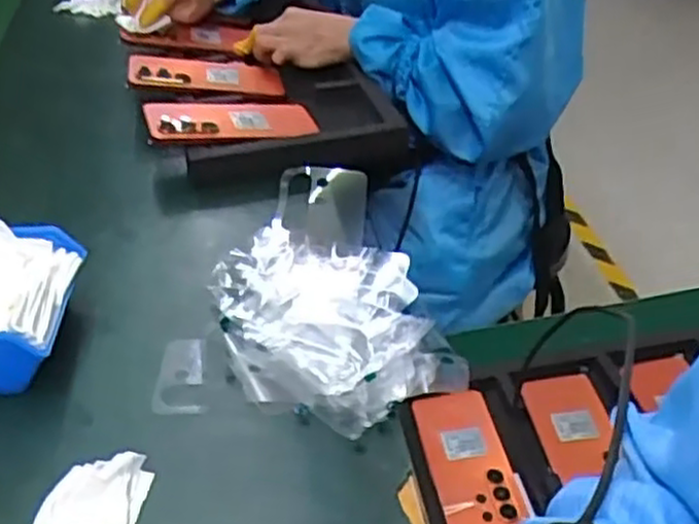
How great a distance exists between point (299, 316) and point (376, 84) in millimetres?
347

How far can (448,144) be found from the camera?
2.787 feet

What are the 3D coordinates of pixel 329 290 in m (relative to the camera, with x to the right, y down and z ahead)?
(-0.015, 0.023, 0.588)

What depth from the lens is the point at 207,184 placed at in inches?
28.72

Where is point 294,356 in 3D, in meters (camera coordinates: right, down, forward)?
(-0.038, 0.067, 0.539)

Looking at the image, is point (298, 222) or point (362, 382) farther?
point (298, 222)

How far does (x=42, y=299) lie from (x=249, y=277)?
0.477 feet

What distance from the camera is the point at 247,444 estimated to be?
490 mm

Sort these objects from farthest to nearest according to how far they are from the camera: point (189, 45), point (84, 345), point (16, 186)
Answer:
1. point (189, 45)
2. point (16, 186)
3. point (84, 345)

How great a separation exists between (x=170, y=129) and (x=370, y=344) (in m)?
0.30

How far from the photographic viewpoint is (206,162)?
718 millimetres

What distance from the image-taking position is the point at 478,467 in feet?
2.37

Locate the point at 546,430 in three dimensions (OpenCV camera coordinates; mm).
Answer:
(196, 169, 754)

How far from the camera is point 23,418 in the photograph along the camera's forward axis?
509 millimetres

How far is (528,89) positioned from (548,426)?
13.65 inches

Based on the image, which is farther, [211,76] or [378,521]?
[211,76]

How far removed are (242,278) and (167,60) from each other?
351 mm

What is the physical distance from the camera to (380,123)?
2.542ft

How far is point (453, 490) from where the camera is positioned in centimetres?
70.5

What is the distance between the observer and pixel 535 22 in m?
0.74

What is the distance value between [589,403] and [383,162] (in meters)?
0.32

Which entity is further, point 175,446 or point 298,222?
point 298,222

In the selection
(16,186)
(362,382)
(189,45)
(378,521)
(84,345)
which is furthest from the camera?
(189,45)
